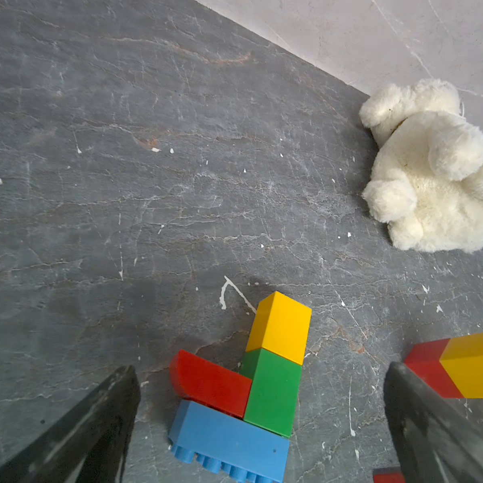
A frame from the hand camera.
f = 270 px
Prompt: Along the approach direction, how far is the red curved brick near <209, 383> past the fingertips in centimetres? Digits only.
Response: 3.9

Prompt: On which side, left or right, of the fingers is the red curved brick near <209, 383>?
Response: left

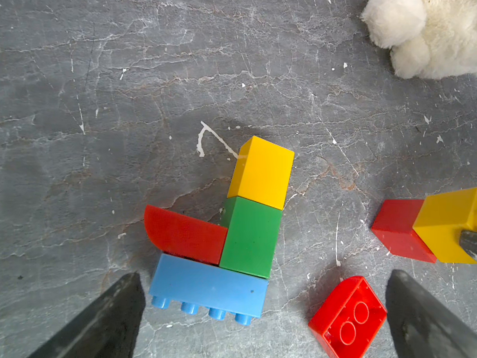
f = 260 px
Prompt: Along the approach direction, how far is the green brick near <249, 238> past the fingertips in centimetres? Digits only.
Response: 5.5

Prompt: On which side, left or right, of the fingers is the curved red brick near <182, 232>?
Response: left

